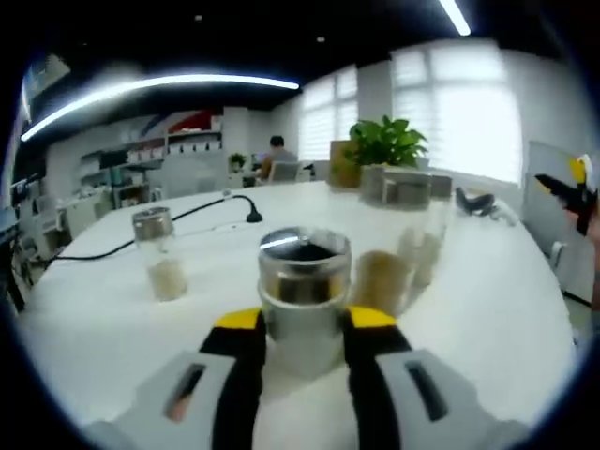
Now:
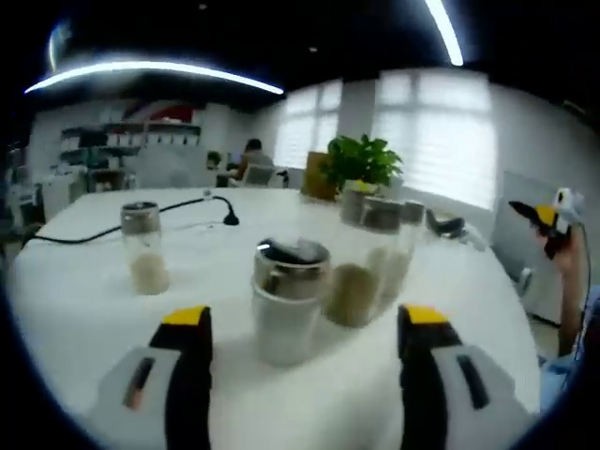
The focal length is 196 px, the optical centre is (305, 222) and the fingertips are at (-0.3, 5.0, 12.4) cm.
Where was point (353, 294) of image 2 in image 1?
[381, 286]
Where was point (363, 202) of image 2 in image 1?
[383, 175]
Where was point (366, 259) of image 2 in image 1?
[392, 243]
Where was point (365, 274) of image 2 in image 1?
[392, 260]
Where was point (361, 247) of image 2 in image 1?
[386, 229]
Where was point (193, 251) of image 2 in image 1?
[215, 253]
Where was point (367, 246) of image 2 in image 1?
[392, 228]
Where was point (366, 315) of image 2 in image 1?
[397, 308]
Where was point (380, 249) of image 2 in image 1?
[407, 231]
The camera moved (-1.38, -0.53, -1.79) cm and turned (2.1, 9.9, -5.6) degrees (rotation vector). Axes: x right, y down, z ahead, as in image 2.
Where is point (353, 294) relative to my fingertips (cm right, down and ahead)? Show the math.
Match in image 1: (381, 286)
Lens distortion: too large to triangulate
Estimated depth ≈ 15.8 cm
Right of the camera ≈ 4.2 cm
Down from the camera ≈ 6.2 cm
Offset = (right, down, depth) − fingertips = (4.2, 6.2, 15.8) − (-0.3, 5.0, 12.4) = (4.5, 1.2, 3.4) cm
Between the fingers? no
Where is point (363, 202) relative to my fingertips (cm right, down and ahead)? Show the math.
Match in image 1: (383, 175)
Lens distortion: too large to triangulate
Estimated depth ≈ 14.4 cm
Right of the camera ≈ 4.4 cm
Down from the camera ≈ -1.6 cm
Offset = (right, down, depth) − fingertips = (4.4, -1.6, 14.4) − (-0.3, 5.0, 12.4) = (4.7, -6.6, 2.0) cm
Between the fingers? no
